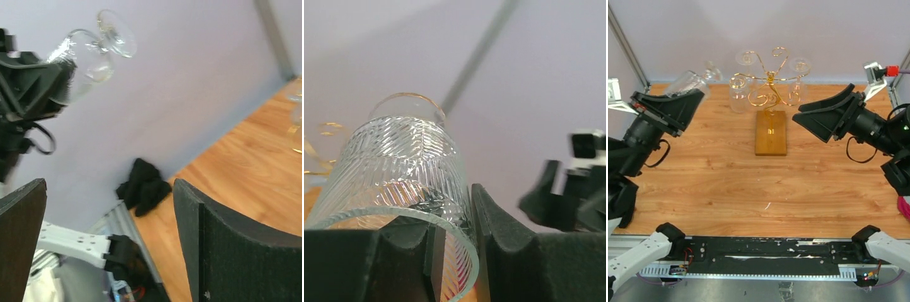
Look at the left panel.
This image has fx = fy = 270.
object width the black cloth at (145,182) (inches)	6.3
